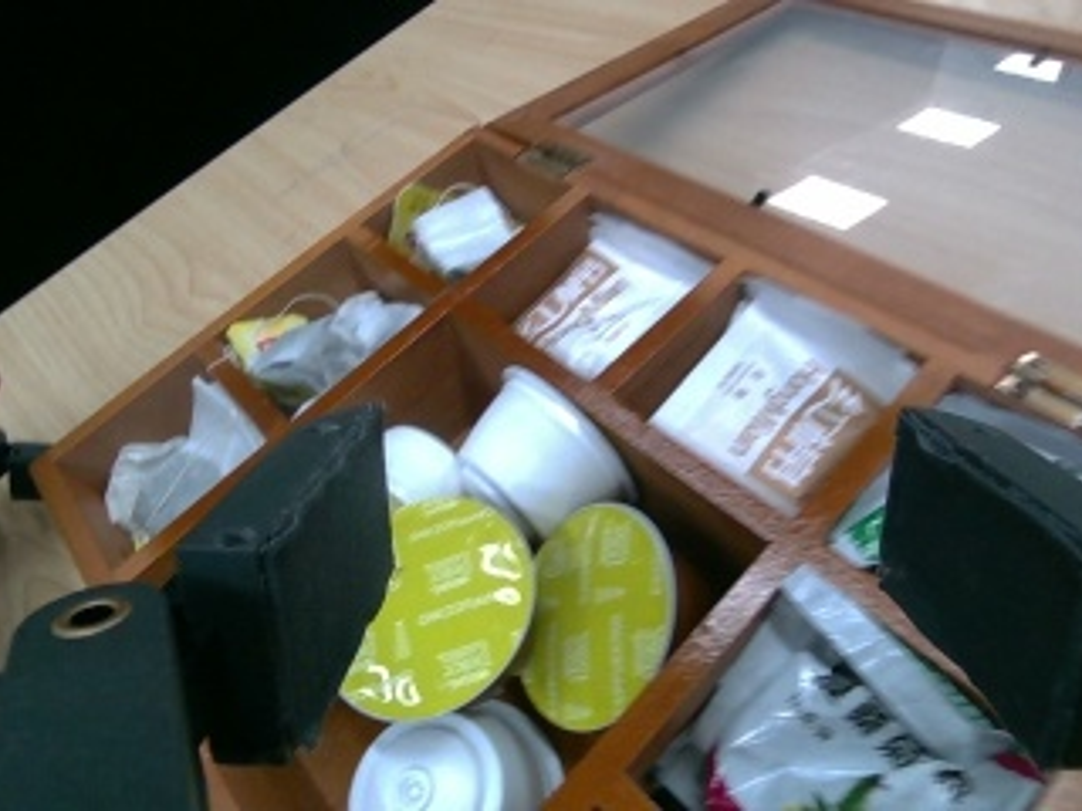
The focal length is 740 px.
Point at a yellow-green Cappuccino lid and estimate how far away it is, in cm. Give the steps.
Pixel: (444, 633)
Edges: (416, 719), (480, 505)
Apparent span = sqrt((480 - 416)^2 + (719 - 505)^2) = 223 px
Real span ≈ 4.9 cm
Distance = focal length * real span / apparent span = 740 * 4.9 / 223 = 16.3 cm
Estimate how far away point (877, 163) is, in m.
0.29
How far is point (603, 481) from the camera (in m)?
0.19
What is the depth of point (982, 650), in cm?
7.8
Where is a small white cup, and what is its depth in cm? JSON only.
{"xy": [539, 464], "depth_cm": 19.4}
